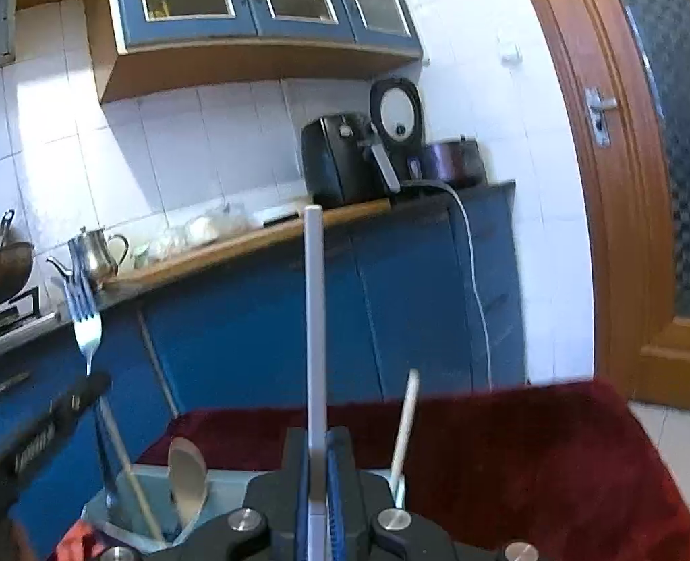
The distance from the camera to pixel 400,326 comes out to 999 mm.
The depth of pixel 61,414 is 150 mm.
From where the picture was taken, pixel 452,24 is about 1275 mm away.
The Euclidean distance from pixel 400,326 to pixel 61,414 measures 892 mm.
Of pixel 219,362 and pixel 606,190, the one in front from the camera's view is pixel 219,362.
